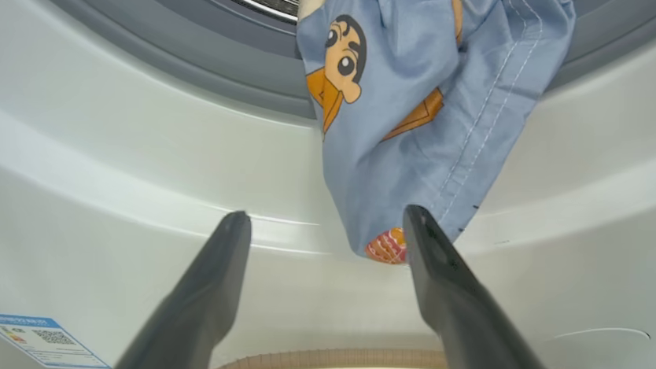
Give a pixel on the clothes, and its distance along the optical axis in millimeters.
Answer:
(433, 72), 141 millimeters

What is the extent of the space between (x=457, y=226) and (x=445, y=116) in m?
0.04

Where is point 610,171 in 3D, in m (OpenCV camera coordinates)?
(0.144, -0.006, 0.191)

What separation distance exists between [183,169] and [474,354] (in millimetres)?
168

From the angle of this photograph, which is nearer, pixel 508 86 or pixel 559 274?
pixel 508 86

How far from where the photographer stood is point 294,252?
22.3 cm

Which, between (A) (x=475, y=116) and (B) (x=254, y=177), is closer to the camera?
(A) (x=475, y=116)

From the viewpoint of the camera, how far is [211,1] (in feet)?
0.65

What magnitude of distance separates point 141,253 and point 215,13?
13.8 cm

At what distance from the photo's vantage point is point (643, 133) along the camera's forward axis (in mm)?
176

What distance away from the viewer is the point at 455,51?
14.3 centimetres

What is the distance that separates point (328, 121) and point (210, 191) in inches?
3.44

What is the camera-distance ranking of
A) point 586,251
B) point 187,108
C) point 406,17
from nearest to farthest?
point 406,17, point 187,108, point 586,251

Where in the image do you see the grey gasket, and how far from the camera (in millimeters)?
(95, 9), 143 millimeters

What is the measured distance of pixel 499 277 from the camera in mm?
237

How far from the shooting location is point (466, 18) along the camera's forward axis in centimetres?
14.9

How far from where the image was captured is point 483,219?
8.50 inches

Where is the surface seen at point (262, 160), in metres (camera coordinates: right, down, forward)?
(-0.033, -0.012, 0.196)

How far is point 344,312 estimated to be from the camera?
0.896 ft
